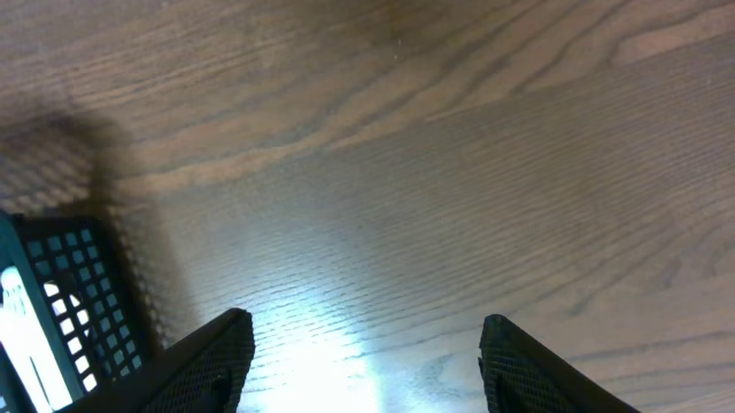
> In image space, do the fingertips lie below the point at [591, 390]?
no
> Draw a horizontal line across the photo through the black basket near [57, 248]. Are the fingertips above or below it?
below
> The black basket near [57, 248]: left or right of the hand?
left
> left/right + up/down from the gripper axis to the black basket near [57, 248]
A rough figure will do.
0.19 m left, 0.05 m down
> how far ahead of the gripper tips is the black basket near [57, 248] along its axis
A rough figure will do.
0.12 m
